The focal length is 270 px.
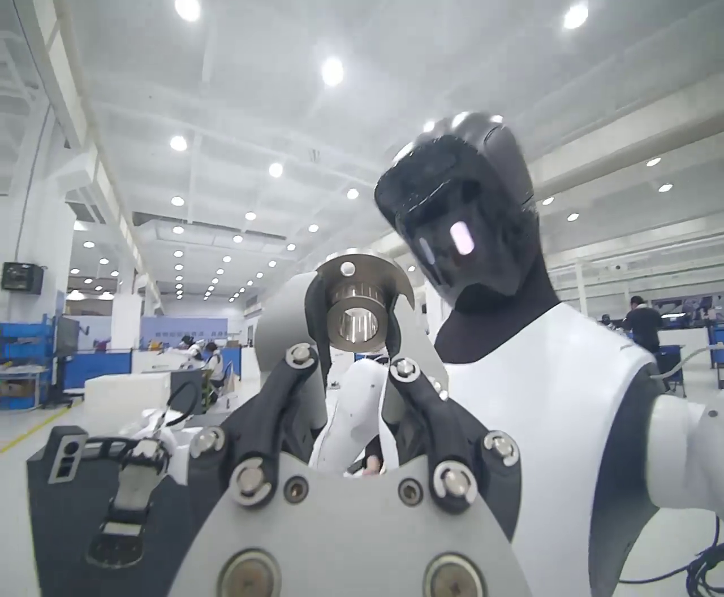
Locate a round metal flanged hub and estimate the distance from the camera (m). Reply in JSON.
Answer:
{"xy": [357, 294], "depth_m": 0.122}

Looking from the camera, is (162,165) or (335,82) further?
(162,165)

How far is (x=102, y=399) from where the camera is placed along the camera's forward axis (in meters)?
0.918

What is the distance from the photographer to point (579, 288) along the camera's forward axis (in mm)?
5070

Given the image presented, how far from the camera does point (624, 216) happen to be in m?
4.298

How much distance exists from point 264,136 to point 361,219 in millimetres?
2856

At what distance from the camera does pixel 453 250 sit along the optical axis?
0.315 m

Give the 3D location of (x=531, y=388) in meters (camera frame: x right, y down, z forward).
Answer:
(0.161, 0.077, 0.237)

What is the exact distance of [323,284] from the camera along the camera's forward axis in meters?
0.124

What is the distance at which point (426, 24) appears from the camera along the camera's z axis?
2.567 metres

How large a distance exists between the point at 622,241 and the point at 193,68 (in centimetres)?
708.4

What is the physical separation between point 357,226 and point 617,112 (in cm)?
494.8

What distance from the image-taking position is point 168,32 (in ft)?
8.718

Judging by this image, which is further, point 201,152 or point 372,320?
point 201,152

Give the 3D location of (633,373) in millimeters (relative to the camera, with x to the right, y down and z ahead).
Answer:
(234, 59, 209)

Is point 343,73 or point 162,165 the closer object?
point 343,73

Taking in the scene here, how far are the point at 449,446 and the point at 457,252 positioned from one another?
28.0 centimetres

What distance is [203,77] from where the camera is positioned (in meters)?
3.203
